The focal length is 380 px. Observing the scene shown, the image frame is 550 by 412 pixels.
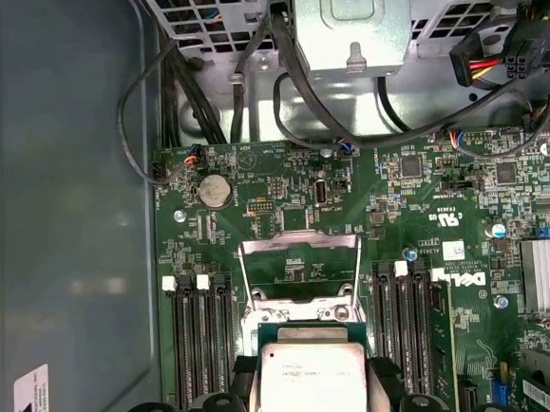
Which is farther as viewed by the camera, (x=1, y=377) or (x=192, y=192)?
(x=192, y=192)

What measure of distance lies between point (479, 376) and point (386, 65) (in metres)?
0.192

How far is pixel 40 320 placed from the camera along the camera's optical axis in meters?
0.134

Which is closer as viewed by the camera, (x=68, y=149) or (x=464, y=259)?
(x=68, y=149)

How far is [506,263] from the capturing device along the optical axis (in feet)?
0.737

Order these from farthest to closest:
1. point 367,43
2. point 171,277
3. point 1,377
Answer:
point 171,277
point 367,43
point 1,377

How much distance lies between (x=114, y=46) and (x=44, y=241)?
0.119m

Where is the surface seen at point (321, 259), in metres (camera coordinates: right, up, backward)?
(0.029, -0.033, -0.232)

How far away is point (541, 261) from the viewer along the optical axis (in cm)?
21.6

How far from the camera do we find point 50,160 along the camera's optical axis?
5.73 inches

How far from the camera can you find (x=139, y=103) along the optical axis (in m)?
0.231

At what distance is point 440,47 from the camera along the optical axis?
0.252m

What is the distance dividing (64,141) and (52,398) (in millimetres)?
99

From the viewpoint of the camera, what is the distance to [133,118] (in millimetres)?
223

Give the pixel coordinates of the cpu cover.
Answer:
(300, 249)

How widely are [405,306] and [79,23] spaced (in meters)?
0.226

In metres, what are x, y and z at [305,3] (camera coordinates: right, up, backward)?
(0.013, 0.085, -0.158)

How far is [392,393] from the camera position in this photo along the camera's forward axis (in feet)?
0.382
